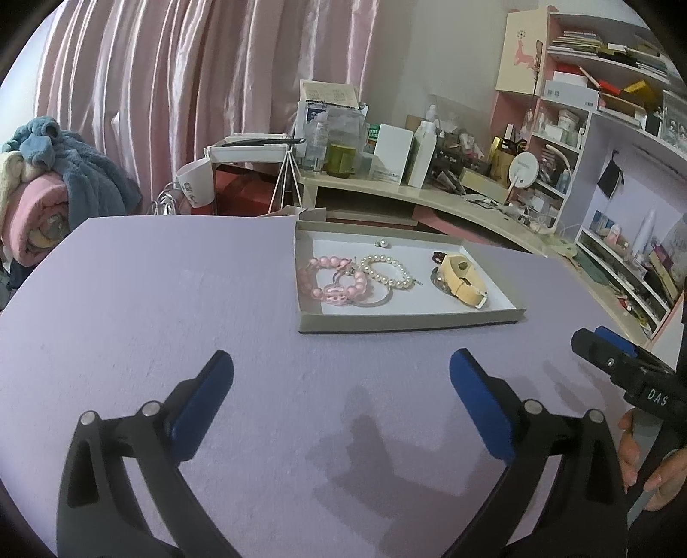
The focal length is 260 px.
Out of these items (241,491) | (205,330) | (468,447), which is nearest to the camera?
(241,491)

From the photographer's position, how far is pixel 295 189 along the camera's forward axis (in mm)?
686

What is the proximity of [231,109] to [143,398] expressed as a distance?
1.027m

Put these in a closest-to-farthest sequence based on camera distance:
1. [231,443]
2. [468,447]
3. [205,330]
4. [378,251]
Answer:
[231,443] → [468,447] → [205,330] → [378,251]

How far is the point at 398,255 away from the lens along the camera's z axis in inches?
15.64

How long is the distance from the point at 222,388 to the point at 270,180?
0.830 meters

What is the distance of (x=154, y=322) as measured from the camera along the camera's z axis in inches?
8.43

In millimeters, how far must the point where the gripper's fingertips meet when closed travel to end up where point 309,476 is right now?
100

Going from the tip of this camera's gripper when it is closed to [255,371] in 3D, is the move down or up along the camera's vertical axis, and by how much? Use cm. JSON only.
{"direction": "down", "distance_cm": 4.1}

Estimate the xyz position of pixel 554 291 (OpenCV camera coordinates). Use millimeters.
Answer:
(441, 23, 421)

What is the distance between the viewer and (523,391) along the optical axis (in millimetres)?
218

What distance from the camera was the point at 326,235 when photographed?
15.46 inches

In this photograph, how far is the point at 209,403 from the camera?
79mm

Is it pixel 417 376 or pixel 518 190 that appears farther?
pixel 518 190

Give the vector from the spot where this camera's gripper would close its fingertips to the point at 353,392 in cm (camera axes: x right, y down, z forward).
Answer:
(0.9, 5.7, 7.2)

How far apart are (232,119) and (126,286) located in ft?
2.867

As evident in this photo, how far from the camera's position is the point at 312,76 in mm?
805

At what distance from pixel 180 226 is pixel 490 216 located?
34.94 inches

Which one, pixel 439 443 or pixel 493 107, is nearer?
pixel 439 443

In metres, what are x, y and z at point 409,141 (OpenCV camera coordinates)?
(0.212, -0.440, 0.734)

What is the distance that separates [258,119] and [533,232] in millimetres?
1114

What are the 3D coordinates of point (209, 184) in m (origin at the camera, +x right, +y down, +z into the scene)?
(-0.333, -0.241, 0.570)

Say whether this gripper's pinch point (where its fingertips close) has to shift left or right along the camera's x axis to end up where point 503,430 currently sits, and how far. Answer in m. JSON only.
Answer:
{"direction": "right", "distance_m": 0.050}

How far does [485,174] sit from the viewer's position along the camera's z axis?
105.1 cm

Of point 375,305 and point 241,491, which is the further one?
point 375,305

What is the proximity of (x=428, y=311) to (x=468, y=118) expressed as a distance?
1160 millimetres

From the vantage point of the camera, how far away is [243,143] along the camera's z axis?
0.624 m
